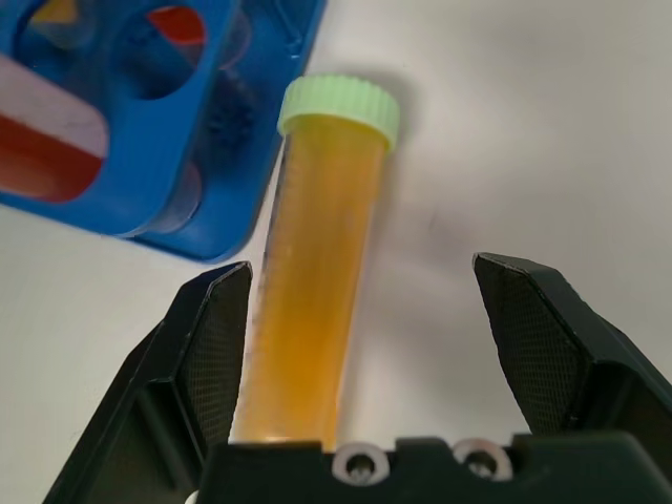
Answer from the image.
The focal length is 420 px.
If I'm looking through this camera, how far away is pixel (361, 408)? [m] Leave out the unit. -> 0.136
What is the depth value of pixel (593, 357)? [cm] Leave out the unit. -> 6.2
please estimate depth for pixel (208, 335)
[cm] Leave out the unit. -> 7.4
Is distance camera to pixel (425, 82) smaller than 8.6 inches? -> Yep
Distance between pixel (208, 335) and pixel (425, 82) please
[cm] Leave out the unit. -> 12.3
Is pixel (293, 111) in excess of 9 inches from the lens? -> Nope
